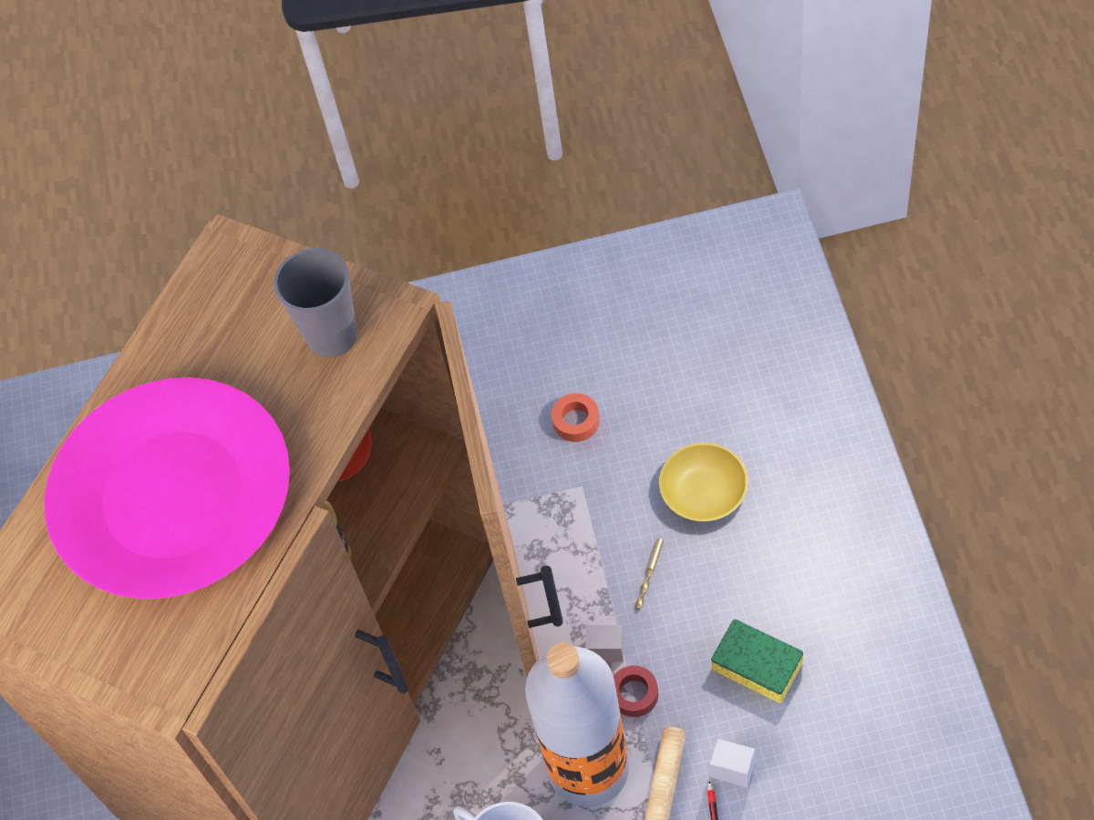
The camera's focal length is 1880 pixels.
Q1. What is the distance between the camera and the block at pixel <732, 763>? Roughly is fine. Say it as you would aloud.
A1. one hundred ninety-eight centimetres

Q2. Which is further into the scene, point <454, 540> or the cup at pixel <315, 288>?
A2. point <454, 540>

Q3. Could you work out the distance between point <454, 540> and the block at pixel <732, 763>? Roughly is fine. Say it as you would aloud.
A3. forty-two centimetres

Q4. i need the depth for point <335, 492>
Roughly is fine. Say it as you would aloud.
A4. one hundred ninety-three centimetres

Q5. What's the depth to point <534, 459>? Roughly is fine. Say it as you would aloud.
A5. two hundred twenty-three centimetres

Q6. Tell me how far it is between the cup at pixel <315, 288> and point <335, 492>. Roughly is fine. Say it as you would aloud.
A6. thirty centimetres

